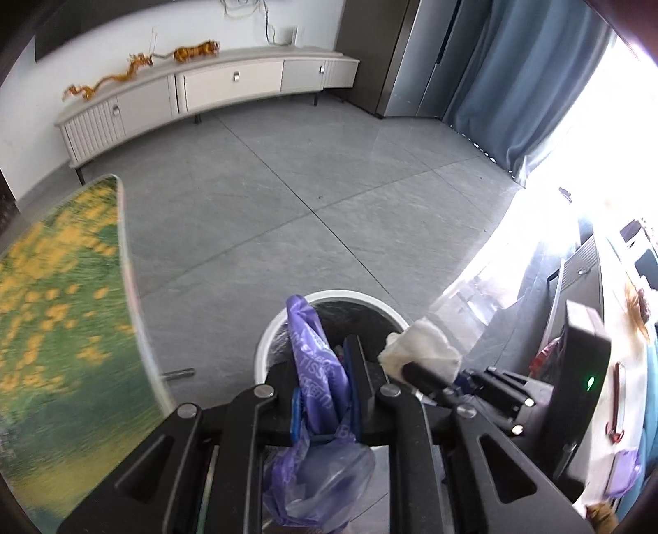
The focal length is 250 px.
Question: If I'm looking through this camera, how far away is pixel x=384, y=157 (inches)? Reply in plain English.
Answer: Pixel x=384, y=157 sits 46.3 inches from the camera.

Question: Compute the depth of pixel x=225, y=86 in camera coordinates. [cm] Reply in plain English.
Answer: Pixel x=225, y=86 sits 95.8 centimetres from the camera.

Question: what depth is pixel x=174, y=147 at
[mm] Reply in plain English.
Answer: Pixel x=174, y=147 is at a depth of 977 millimetres.

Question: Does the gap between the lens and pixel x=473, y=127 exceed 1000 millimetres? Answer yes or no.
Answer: Yes

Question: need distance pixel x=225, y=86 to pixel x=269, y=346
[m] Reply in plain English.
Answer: The distance from pixel x=225, y=86 to pixel x=269, y=346 is 1.329 metres.

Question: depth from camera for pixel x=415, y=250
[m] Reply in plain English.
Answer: Pixel x=415, y=250 is at a depth of 0.852 metres.

